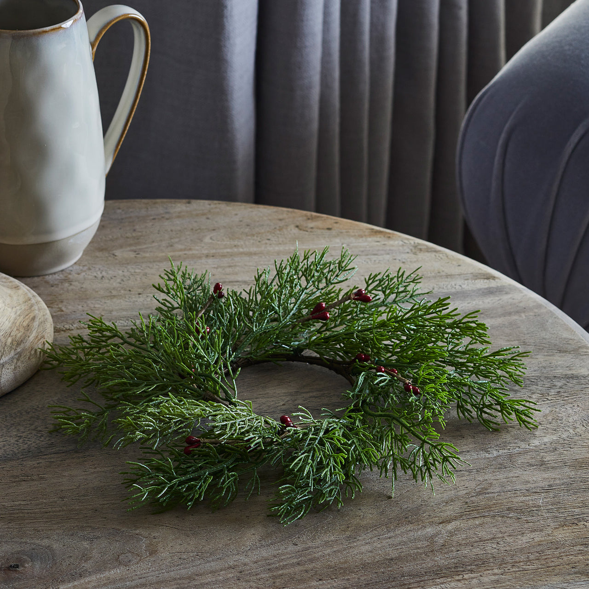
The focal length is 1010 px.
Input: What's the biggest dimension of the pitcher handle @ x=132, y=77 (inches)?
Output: About 5.1in.
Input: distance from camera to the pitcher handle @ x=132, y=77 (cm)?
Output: It's 79.1cm away.
